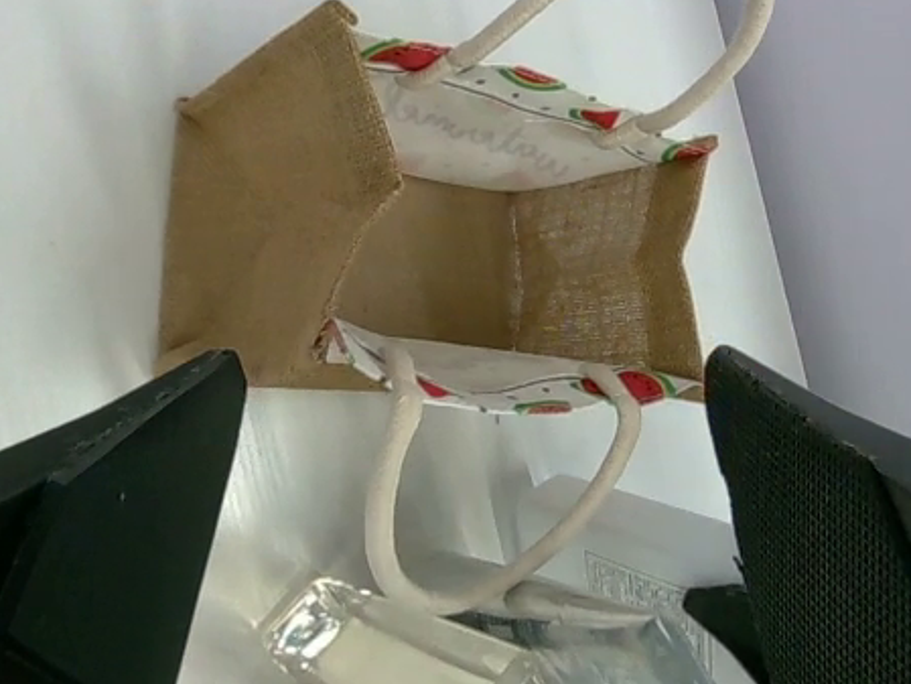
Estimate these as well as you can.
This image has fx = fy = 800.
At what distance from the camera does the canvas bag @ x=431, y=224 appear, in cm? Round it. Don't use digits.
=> Forty-seven centimetres
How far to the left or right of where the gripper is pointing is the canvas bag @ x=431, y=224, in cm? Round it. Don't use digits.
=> Two centimetres to the left
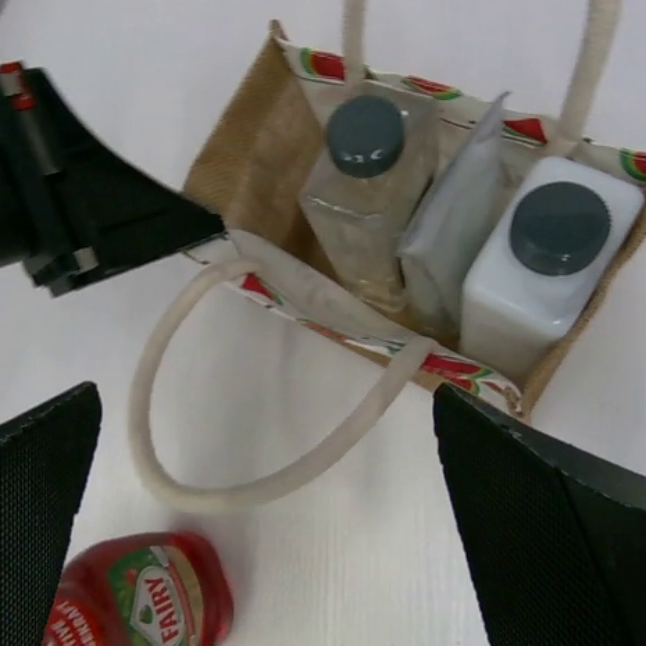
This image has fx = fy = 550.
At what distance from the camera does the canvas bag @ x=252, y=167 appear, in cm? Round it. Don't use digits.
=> Thirty-two centimetres
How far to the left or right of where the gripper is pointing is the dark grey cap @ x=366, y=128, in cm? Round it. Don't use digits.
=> Four centimetres to the right
